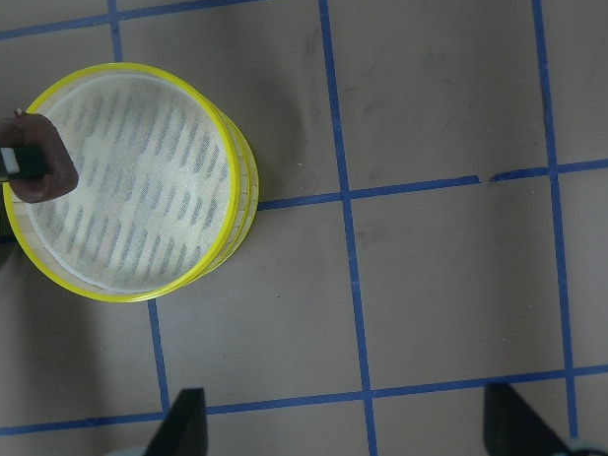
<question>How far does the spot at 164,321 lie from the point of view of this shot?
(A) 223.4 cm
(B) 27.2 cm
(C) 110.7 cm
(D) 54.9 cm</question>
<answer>D</answer>
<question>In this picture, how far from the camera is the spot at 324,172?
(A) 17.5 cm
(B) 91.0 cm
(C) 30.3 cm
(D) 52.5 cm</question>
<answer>D</answer>
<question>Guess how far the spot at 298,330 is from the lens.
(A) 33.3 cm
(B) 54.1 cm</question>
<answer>B</answer>
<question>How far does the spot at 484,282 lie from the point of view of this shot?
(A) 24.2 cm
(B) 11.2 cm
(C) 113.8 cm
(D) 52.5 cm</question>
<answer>D</answer>
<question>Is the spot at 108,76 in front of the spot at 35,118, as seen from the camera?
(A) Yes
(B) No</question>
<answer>B</answer>
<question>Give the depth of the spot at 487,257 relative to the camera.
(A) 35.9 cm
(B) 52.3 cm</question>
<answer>B</answer>
